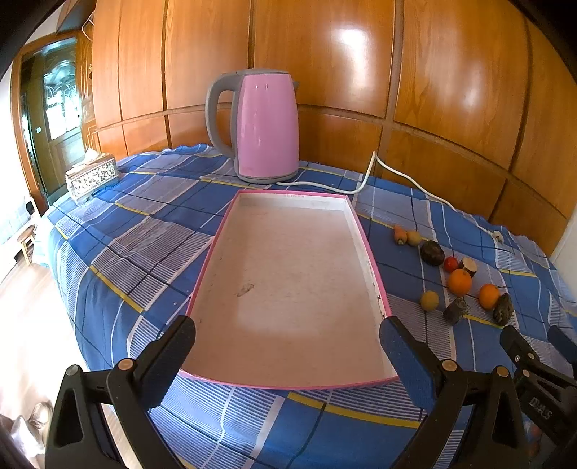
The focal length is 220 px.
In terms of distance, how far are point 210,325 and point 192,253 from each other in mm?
116

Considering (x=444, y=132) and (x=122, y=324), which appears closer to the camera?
(x=122, y=324)

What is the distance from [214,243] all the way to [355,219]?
194 mm

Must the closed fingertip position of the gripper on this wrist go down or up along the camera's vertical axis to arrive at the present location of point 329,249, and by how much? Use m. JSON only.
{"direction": "up", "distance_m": 0.037}

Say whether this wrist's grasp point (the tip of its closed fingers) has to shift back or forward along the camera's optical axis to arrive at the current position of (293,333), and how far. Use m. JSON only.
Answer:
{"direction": "forward", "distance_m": 0.067}

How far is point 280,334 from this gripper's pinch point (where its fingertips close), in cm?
7.9

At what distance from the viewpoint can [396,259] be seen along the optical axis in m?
0.293

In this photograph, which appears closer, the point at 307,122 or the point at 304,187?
the point at 304,187

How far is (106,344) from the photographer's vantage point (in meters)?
0.195

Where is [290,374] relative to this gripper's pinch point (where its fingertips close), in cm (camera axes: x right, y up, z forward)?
(0.4, -6.9, 3.7)

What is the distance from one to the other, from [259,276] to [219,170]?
362mm

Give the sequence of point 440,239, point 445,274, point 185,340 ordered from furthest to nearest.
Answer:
point 440,239
point 445,274
point 185,340

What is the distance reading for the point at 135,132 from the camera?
718 mm

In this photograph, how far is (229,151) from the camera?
409 mm

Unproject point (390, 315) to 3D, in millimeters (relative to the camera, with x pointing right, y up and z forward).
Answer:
(96, -60, 185)

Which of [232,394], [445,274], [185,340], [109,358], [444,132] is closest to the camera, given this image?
[185,340]

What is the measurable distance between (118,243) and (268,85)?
0.378 m

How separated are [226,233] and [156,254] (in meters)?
0.105

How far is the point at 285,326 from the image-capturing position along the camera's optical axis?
0.667 ft

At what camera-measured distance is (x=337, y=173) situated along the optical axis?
49.2cm

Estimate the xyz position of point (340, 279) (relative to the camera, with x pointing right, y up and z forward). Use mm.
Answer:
(63, -33, 250)

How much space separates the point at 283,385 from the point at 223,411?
0.060m

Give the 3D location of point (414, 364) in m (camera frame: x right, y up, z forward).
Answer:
(0.051, -0.045, 0.069)

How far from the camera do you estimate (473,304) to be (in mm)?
231

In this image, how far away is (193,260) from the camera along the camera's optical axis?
0.878 feet

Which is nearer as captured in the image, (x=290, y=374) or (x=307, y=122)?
(x=290, y=374)

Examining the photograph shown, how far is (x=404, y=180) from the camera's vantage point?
474mm
